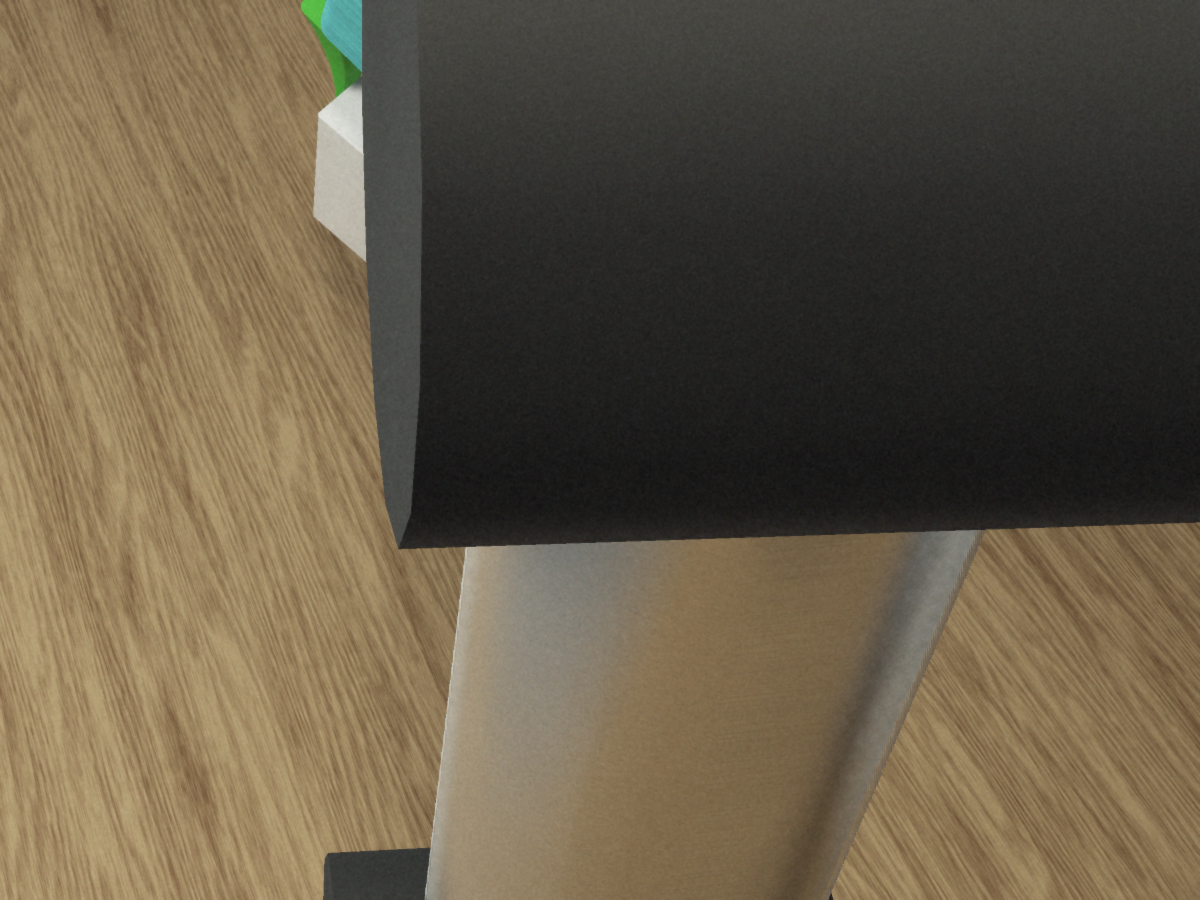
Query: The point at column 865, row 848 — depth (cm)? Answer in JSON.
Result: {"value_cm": 86}
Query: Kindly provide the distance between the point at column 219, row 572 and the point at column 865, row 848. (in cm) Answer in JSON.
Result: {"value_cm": 27}
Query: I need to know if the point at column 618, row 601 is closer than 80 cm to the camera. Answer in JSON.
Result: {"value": true}
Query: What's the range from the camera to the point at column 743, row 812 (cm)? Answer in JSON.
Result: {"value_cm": 40}
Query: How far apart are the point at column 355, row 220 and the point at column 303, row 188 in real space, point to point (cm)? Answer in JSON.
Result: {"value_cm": 16}
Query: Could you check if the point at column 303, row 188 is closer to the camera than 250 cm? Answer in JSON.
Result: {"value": true}
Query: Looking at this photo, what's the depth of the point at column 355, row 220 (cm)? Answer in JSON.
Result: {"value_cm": 102}
